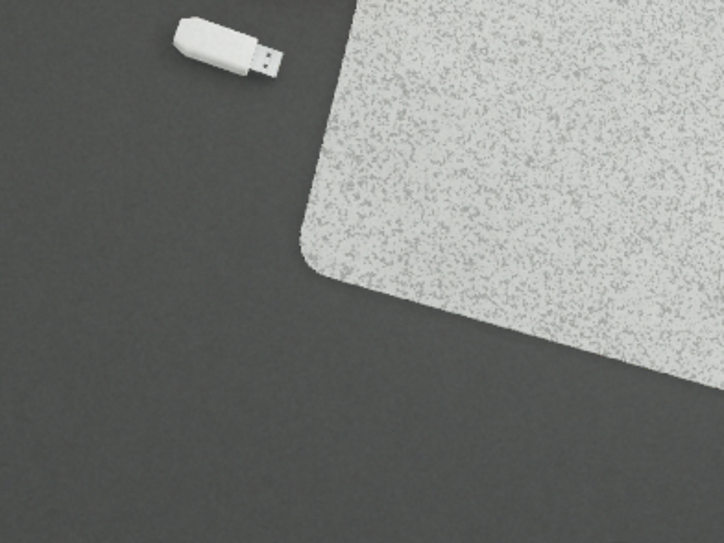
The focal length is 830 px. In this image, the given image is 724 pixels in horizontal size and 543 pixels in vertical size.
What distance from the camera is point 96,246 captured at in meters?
0.316

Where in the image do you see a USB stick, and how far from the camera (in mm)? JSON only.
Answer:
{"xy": [226, 48], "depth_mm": 338}

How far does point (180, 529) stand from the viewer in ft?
1.005

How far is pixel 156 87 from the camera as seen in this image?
0.335m

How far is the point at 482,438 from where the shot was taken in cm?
34.7

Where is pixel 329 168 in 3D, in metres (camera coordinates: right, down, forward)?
(-0.014, -0.043, 0.348)

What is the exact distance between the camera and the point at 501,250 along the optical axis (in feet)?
1.193

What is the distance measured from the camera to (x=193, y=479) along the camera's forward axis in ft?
1.020

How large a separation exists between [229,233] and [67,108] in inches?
3.26

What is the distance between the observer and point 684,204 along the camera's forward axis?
394mm

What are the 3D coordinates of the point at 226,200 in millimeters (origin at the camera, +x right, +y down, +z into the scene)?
(-56, -29, 334)

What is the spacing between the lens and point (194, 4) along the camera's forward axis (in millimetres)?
346

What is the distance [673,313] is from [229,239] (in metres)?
0.200

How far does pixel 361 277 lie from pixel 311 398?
0.053 m
